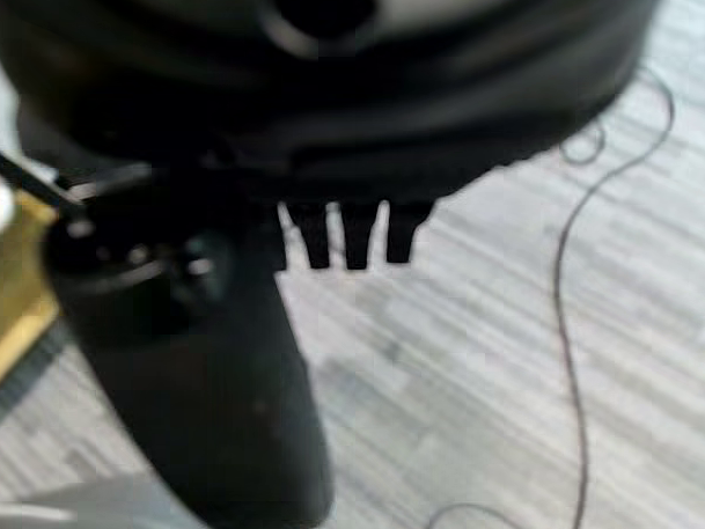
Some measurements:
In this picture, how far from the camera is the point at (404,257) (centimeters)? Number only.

12.9

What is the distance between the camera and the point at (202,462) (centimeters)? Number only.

7.7

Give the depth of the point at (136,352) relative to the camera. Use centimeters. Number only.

6.3

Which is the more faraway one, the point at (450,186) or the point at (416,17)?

point at (450,186)

